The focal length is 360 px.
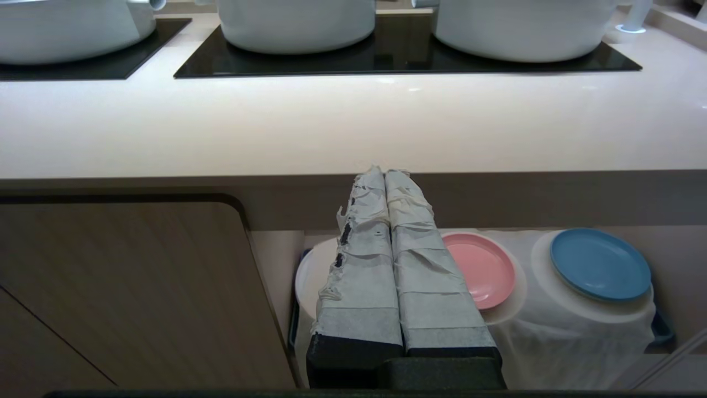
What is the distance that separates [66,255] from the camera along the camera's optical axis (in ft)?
1.649

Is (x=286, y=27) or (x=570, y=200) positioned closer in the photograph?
(x=570, y=200)

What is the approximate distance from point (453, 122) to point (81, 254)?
547 mm

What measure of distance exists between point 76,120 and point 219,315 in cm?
36.5

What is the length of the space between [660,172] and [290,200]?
0.427 meters

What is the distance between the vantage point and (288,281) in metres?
0.746

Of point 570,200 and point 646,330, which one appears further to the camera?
point 646,330

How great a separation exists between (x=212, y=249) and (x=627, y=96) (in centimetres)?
64.4

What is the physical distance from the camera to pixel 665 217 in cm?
45.3

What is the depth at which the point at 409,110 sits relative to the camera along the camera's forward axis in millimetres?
514

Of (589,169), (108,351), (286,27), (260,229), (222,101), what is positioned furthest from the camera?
(108,351)

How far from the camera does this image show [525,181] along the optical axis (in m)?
0.411

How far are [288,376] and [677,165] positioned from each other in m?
0.762

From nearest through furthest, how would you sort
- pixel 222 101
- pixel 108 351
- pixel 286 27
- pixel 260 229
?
pixel 260 229
pixel 222 101
pixel 286 27
pixel 108 351

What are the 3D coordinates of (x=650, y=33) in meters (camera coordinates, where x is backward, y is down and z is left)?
(-0.750, -0.360, -0.627)

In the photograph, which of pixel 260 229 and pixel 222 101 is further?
pixel 222 101

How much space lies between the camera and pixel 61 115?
523 mm

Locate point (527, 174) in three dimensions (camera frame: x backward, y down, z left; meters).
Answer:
(-0.406, -0.034, -0.198)

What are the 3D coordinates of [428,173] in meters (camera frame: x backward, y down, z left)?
(-0.404, -0.035, -0.085)

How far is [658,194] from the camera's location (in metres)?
0.424

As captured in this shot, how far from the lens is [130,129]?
0.489 metres

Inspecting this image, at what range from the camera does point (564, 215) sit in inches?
17.63

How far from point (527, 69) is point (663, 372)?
780 mm
